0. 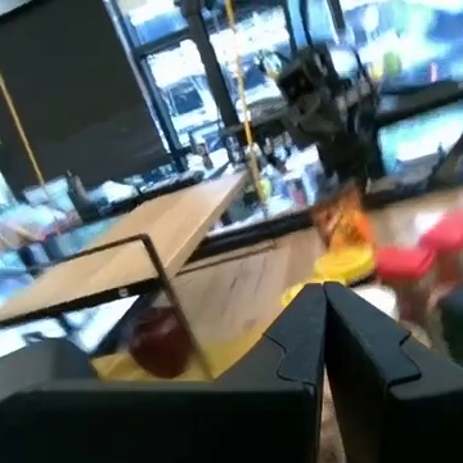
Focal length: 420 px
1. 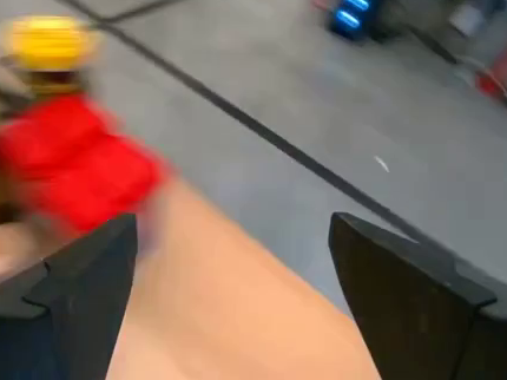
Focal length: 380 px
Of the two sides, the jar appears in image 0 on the right.
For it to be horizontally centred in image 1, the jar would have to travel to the right.
